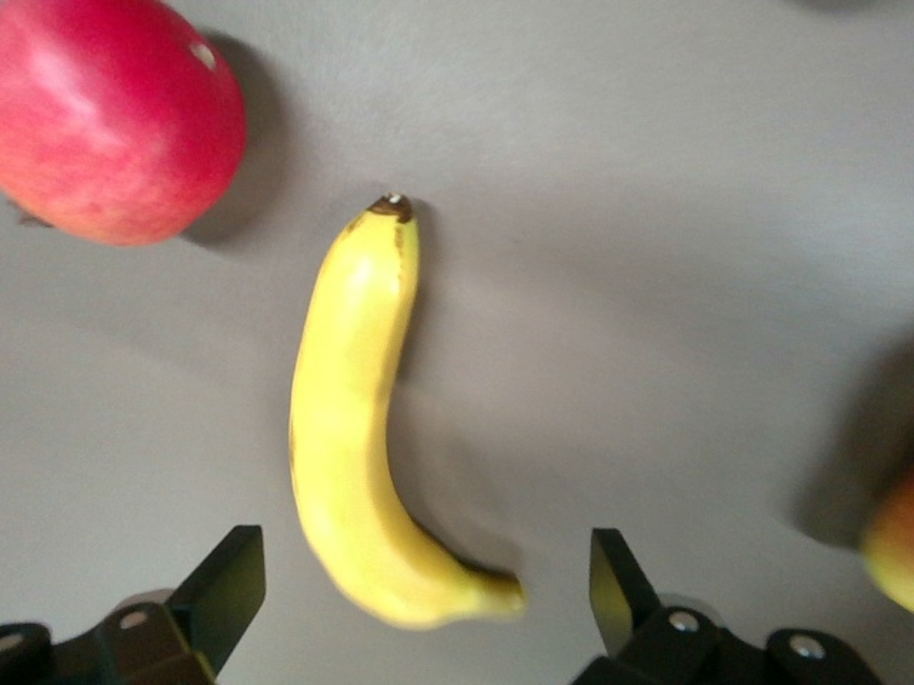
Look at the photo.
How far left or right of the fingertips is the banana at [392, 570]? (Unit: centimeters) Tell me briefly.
From here, 1.9 centimeters left.

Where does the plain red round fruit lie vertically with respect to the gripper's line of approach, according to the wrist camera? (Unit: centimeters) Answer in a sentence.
Offset is 13.0 centimeters up.

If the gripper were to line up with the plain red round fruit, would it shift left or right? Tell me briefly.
Looks like left.

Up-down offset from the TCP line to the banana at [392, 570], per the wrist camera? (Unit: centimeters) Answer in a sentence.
Move 3.6 centimeters down.

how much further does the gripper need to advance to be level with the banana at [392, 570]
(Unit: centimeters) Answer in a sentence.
The banana at [392, 570] is 6.4 centimeters ahead.

